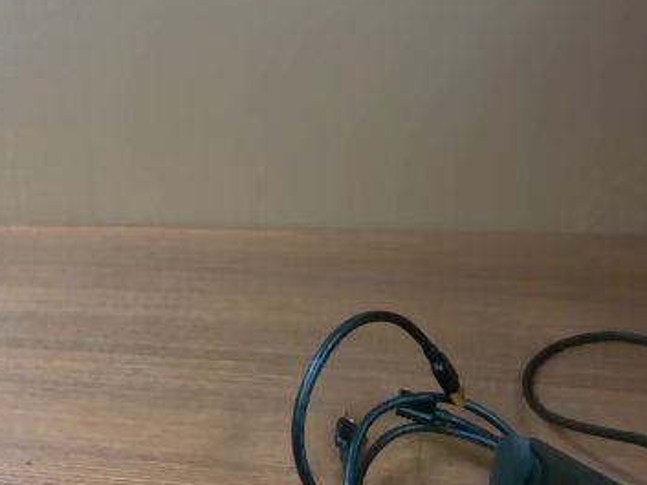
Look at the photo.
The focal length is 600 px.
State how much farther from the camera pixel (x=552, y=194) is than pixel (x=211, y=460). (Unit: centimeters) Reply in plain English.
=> Behind pixel (x=211, y=460), at a greater camera distance, sits pixel (x=552, y=194), by 29.9 cm.
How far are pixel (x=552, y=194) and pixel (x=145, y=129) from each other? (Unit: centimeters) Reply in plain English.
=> The segment joining pixel (x=552, y=194) and pixel (x=145, y=129) has a length of 41.2 cm.
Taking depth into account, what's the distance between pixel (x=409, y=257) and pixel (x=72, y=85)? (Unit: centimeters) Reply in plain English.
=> The distance of pixel (x=409, y=257) from pixel (x=72, y=85) is about 37.4 cm.
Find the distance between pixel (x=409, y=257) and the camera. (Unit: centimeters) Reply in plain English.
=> In camera coordinates, pixel (x=409, y=257) has a depth of 58.6 cm.
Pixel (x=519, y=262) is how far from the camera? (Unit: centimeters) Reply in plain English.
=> In this image, the depth of pixel (x=519, y=262) is roughly 58.8 cm.
